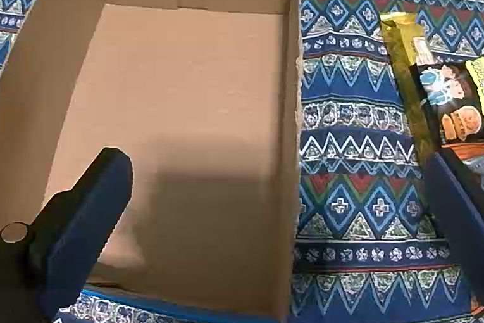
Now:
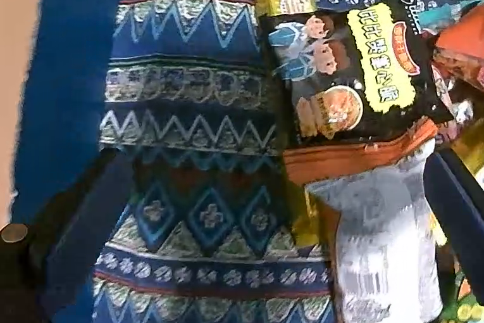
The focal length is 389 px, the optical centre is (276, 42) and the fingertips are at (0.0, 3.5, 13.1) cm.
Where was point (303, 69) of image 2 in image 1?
[444, 97]
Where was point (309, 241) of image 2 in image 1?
[441, 227]
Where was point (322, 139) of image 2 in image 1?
[459, 140]
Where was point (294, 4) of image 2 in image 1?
[424, 61]
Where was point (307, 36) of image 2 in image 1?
[443, 77]
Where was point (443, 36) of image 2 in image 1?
out of view
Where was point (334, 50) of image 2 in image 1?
[461, 84]
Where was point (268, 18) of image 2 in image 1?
[416, 67]
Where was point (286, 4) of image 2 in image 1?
[420, 60]
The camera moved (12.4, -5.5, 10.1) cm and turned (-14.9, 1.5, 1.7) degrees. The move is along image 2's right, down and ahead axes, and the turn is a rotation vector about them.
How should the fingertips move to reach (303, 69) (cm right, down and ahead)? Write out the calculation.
Same point in image 1: (444, 97)
Lens distortion: too large to triangulate
Depth by eye ~ 22.1 cm
Right of the camera = (x - centre x) * depth / focal length = (303 - 276) * 22.1 / 389 = 1.5 cm
Down from the camera = (y - centre y) * depth / focal length = (69 - 42) * 22.1 / 389 = 1.5 cm
Offset = (right, down, depth) - fingertips = (1.5, 1.5, 22.1) - (0.0, 3.5, 13.1) = (1.5, -2.0, 9.0) cm
Between the fingers? no
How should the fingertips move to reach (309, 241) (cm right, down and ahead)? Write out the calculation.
Same point in image 1: (441, 227)
Lens distortion: too large to triangulate
Depth by eye ~ 22.4 cm
Right of the camera ~ 2.1 cm
Down from the camera ~ 12.7 cm
Offset = (right, down, depth) - fingertips = (2.1, 12.7, 22.4) - (0.0, 3.5, 13.1) = (2.1, 9.2, 9.3) cm
Between the fingers? no
